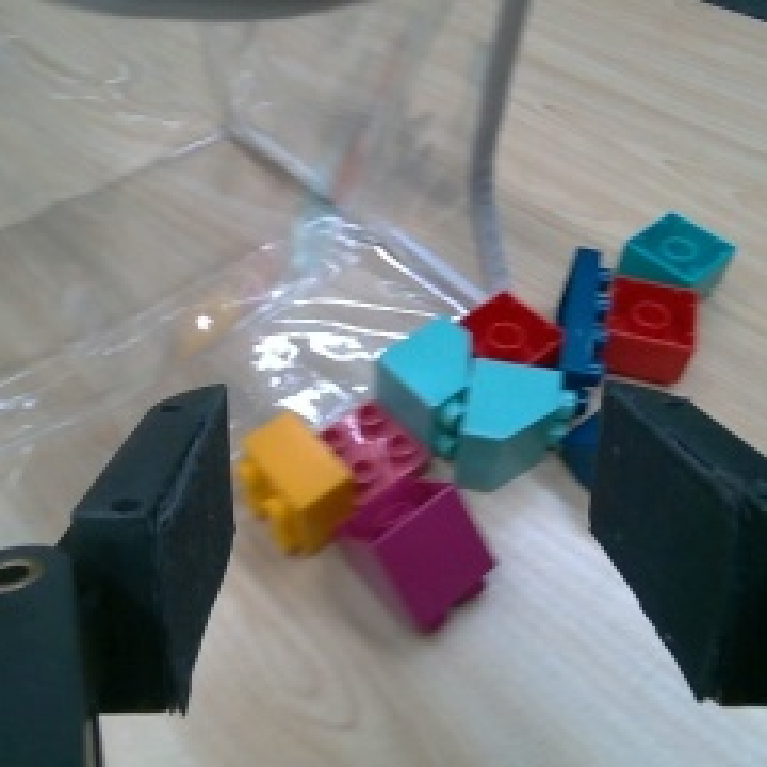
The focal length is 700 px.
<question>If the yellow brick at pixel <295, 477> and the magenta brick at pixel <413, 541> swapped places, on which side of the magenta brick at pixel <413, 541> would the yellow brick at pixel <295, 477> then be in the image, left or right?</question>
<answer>right</answer>
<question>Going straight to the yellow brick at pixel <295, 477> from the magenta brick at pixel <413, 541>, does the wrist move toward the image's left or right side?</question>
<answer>left</answer>
